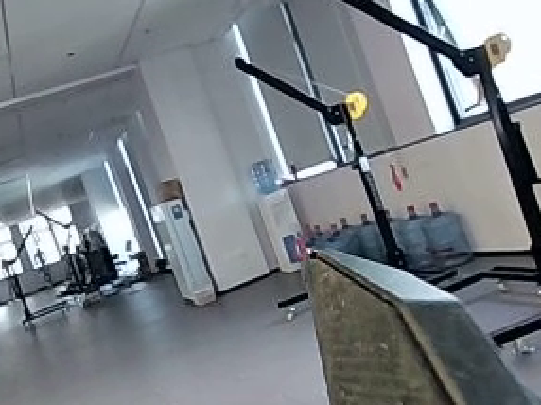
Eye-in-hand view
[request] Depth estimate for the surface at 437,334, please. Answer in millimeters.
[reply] The depth is 70 millimeters.
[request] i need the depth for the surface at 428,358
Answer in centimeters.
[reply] The surface at 428,358 sits about 6.7 centimeters away.
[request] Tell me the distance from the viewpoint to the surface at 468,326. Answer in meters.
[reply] Somewhere near 0.072 meters.
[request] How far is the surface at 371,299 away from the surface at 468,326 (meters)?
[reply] roughly 0.012 meters
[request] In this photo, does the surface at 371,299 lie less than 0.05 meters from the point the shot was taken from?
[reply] no
